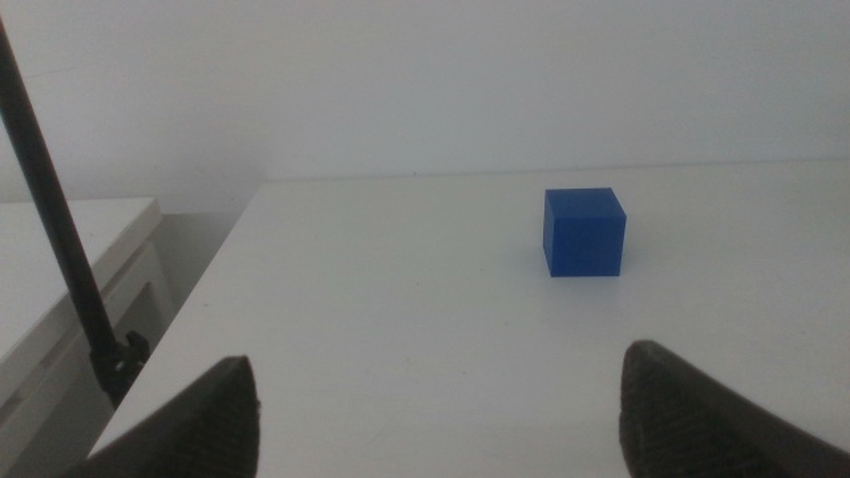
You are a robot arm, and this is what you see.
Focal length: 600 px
the blue cube lateral side relative to the gripper = Right
pre-approach end effector alignment for the thin dark rod = Left: 10.5 inches, up: 0.5 inches
